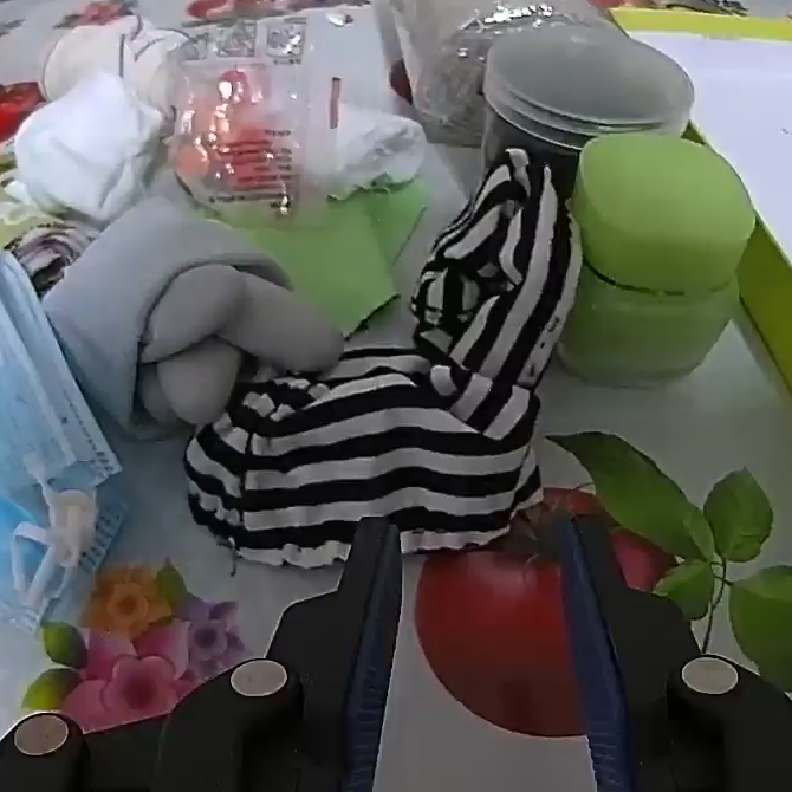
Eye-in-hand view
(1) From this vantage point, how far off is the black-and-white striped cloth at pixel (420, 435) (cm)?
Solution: 16.5 cm
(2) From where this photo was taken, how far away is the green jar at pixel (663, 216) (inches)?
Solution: 7.0 in
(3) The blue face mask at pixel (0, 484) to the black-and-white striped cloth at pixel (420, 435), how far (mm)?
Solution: 98 mm
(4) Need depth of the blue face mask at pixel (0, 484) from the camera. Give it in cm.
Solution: 13.4 cm
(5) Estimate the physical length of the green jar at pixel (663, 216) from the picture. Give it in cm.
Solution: 7.2 cm
